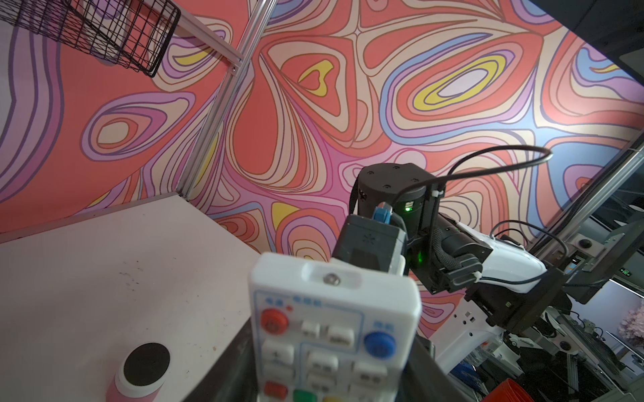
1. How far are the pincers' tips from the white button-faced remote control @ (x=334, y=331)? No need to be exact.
0.03 metres
